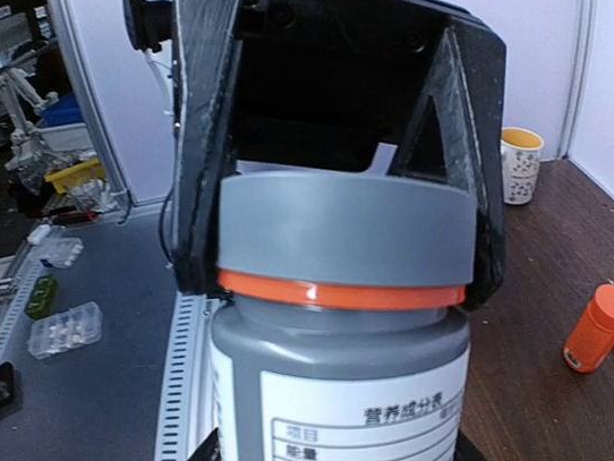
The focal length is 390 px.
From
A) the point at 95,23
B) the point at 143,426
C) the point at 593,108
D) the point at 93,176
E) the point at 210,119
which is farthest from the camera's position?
the point at 93,176

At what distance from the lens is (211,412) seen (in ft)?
1.306

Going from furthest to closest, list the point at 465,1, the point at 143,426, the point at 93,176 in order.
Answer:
the point at 93,176
the point at 465,1
the point at 143,426

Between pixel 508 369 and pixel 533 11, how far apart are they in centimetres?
67.8

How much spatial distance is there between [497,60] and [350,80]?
0.154 ft

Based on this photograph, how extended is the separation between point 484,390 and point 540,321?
136 mm

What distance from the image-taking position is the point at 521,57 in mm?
657

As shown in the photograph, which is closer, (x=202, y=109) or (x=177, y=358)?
(x=202, y=109)

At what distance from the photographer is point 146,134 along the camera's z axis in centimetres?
69.1

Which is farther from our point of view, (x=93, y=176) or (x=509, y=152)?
(x=93, y=176)

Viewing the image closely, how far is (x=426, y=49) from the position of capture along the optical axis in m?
0.104

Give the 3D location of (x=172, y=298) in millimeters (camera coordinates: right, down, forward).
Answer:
(-203, 101, 550)

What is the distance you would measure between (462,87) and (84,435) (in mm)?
518

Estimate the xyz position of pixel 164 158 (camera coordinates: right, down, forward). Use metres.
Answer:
(-0.285, -0.145, 0.727)

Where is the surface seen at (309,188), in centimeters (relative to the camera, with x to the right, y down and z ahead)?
(0.0, -0.6, 5.2)

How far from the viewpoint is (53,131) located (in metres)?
0.810

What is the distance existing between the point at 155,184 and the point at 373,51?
0.733m

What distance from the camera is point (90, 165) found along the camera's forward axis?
836 millimetres

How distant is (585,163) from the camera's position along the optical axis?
71.7 centimetres

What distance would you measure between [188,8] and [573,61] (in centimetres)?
90.8

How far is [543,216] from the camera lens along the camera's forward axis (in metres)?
0.592

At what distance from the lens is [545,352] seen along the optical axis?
1.296 ft

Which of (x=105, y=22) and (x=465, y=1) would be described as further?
(x=465, y=1)
